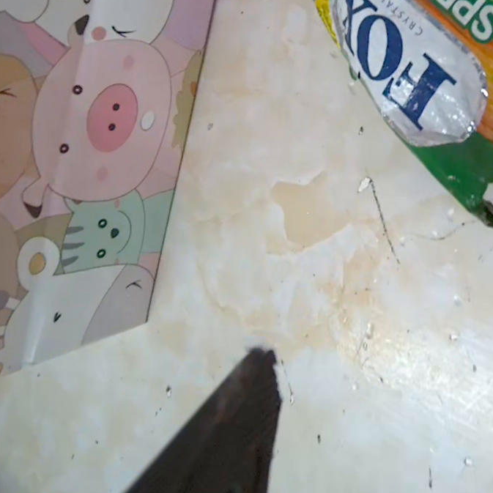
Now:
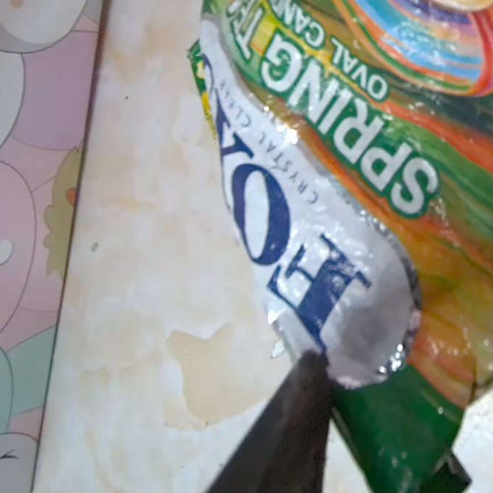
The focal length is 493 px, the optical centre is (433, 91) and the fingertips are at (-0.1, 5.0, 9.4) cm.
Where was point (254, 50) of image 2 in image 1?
out of view
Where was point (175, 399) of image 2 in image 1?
[277, 232]
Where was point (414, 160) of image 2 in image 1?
[487, 6]
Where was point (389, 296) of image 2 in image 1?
[467, 89]
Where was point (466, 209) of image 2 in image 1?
out of view
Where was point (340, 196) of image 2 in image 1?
[438, 29]
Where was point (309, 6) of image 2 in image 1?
out of view
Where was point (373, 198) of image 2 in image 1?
[459, 30]
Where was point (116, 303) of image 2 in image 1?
[228, 167]
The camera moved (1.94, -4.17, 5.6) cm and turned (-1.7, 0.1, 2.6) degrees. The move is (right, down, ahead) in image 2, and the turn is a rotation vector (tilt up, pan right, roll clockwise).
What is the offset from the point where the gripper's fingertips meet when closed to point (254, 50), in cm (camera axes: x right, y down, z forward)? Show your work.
In image 1: out of view, so can't triangulate
Depth by eye ~ 10.5 cm
Right of the camera = (x - centre x) * depth / focal length = (254 - 433) * 10.5 / 493 = -3.8 cm
Down from the camera = (y - centre y) * depth / focal length = (50 - 91) * 10.5 / 493 = -0.9 cm
Offset = (right, down, depth) - fingertips = (-3.8, -0.9, 10.5) - (-0.1, 5.0, 9.4) = (-3.7, -5.9, 1.1) cm
Would closing now pinch that exact spot? no
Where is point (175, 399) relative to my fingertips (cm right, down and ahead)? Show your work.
In image 1: (277, 232)
Lens distortion: small
With the camera's turn undone = (277, 232) rotated by (1.7, -0.1, -2.6) degrees = (284, 223)
Disparity in y = 223 - 399 = -176 px
Pixels from centre = 223 - 91 = 132 px
Depth = (focal length * move down - pixels from centre * move ahead) / disparity = (493 * (-4.17) - 132 * 5.6) / (-176) = (-2055.81 - 739.2) / (-176) = -2795.01 / (-176) = 15.9 cm
Right of the camera ~ -8.3 cm
Down from the camera ~ 9.3 cm
Offset = (right, down, depth) - fingertips = (-8.3, 9.3, 15.9) - (-0.1, 5.0, 9.4) = (-8.2, 4.3, 6.5) cm
Would closing now pinch that exact spot? no
